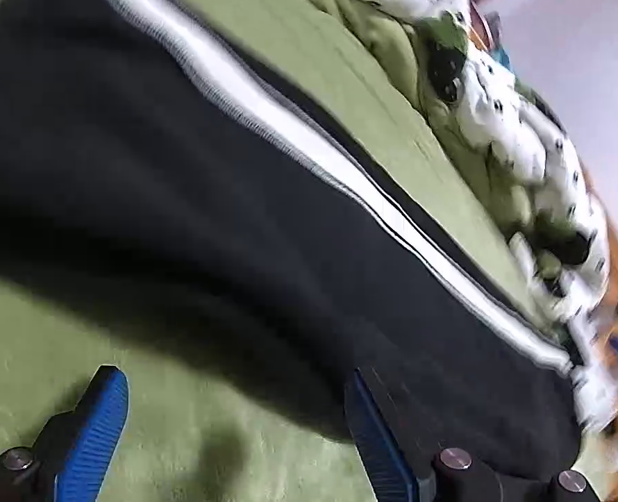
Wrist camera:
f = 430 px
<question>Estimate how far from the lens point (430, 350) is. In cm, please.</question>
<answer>30.1cm</answer>
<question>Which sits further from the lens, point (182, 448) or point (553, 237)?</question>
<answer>point (553, 237)</answer>
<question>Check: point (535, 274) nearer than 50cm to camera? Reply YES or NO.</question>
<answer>NO</answer>
